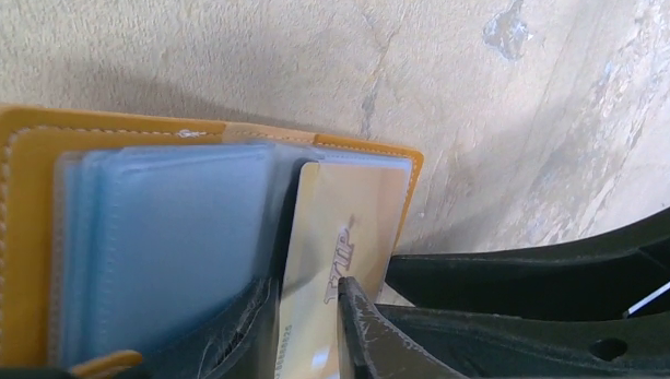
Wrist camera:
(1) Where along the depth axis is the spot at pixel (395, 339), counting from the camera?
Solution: Roughly 0.093 meters
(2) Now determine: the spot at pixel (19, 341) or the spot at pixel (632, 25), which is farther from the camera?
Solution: The spot at pixel (632, 25)
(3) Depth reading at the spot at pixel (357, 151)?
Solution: Roughly 0.165 meters
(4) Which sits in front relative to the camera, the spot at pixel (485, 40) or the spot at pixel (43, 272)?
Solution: The spot at pixel (43, 272)
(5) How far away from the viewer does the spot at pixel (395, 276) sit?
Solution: Roughly 0.197 meters
